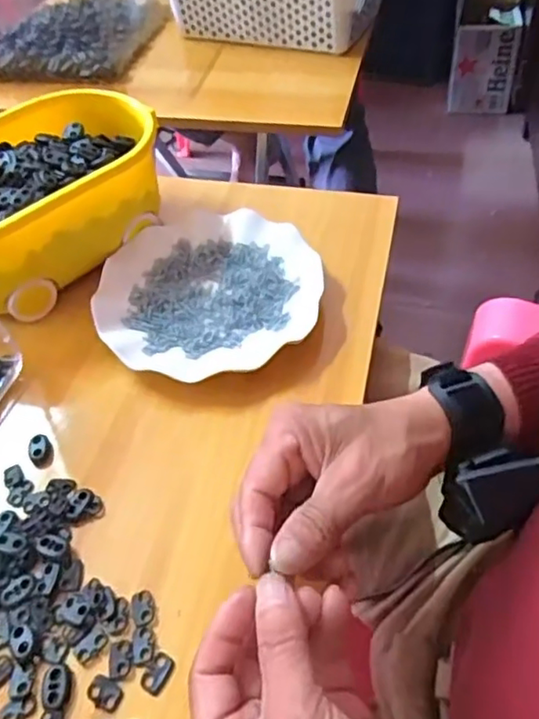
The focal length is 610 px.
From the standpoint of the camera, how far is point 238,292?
0.509 meters

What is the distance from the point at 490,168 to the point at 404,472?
1.333 meters

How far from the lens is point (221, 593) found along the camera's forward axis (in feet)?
1.260

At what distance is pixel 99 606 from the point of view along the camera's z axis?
376mm

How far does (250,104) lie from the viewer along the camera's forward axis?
0.742 metres

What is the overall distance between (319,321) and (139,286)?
16.0 centimetres

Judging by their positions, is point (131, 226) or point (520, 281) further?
point (520, 281)

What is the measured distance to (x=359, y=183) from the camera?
111.9 centimetres

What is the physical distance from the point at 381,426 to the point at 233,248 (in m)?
0.258

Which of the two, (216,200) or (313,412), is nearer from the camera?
(313,412)

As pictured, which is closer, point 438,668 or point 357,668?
point 438,668

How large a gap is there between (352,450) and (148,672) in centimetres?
16.2

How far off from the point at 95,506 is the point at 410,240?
3.062ft

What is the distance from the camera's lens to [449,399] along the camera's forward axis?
14.01 inches

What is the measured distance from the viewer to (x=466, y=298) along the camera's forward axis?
1.159 meters

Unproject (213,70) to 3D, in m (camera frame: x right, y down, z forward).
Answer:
(-0.077, -0.396, 0.780)

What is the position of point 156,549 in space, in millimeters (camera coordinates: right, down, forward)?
(-70, 112, 400)

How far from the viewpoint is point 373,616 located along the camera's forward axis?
49.7 centimetres

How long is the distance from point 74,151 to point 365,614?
45.4 cm

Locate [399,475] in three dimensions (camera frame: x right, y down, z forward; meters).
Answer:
(0.066, 0.055, 0.326)

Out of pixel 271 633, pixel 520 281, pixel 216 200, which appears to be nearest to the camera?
pixel 271 633

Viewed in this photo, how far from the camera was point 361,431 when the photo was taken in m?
0.336

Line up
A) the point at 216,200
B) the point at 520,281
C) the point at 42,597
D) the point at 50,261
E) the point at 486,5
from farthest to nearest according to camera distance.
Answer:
the point at 486,5 → the point at 520,281 → the point at 216,200 → the point at 50,261 → the point at 42,597
